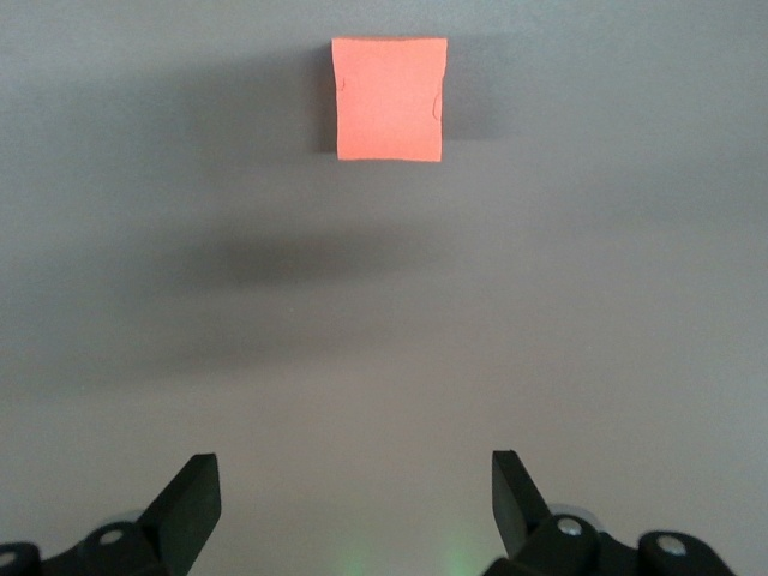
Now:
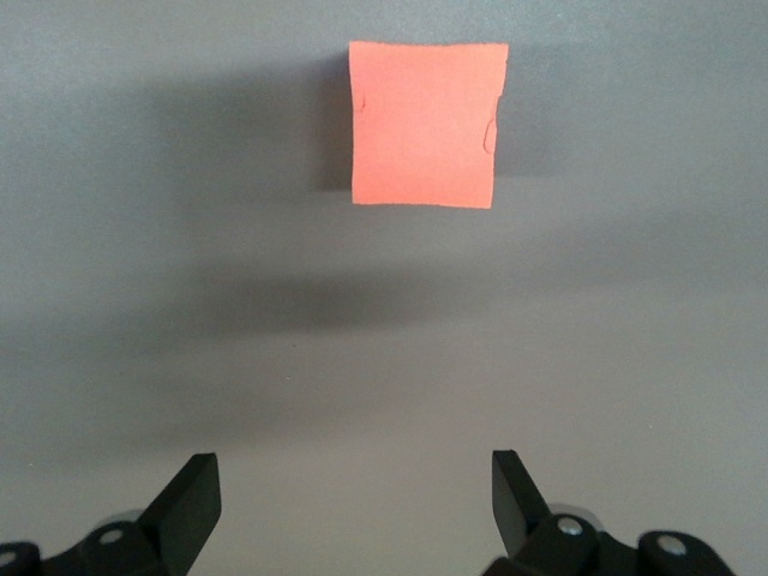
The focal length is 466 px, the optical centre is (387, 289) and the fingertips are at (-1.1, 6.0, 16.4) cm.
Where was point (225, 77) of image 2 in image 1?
[237, 64]
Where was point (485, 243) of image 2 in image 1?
[447, 194]
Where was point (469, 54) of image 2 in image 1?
[419, 46]
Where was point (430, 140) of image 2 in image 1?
[395, 110]
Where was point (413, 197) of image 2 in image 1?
[382, 153]
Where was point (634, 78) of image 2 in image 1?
[557, 60]
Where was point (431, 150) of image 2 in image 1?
[395, 118]
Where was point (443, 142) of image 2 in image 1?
[404, 111]
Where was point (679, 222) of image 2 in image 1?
[603, 176]
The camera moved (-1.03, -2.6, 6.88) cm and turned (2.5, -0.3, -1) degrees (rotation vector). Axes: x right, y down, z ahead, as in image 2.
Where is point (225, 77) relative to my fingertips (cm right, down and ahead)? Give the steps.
In image 1: (237, 64)
Lens distortion: small, but the shift is too small to rely on once the turn is undone
Depth by eye ≈ 22.8 cm
Right of the camera = (x - centre x) · depth / focal length = (225 - 387) · 22.8 / 466 = -7.9 cm
Down from the camera = (y - centre y) · depth / focal length = (77 - 289) · 22.8 / 466 = -10.4 cm
From the fingertips = (right, down, depth) - fingertips = (-7.9, -10.4, 22.8) - (-1.1, 6.0, 16.4) = (-6.8, -16.4, 6.4) cm
Between the fingers? no
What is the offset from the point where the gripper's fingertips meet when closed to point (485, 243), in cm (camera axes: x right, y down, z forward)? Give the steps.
In image 1: (447, 194)
Lens distortion: small
Corrected for the turn = (447, 194) rotated by (-2.5, 0.3, 1) degrees = (450, 216)
Disparity in x = 450 - 485 = -35 px
Pixels from centre = 450 - 387 = 63 px
Depth = (focal length · move right - pixels from centre · move ahead) / disparity = (466 · (-1.03) - 63 · 6.88) / (-35) = (-479.98 - 433.44) / (-35) = -913.42 / (-35) = 26.1 cm
Right of the camera = (x - centre x) · depth / focal length = (485 - 387) · 26.1 / 466 = 5.5 cm
Down from the camera = (y - centre y) · depth / focal length = (243 - 289) · 26.1 / 466 = -2.6 cm
From the fingertips = (right, down, depth) - fingertips = (5.5, -2.6, 26.1) - (-1.1, 6.0, 16.4) = (6.6, -8.6, 9.7) cm
Between the fingers? no
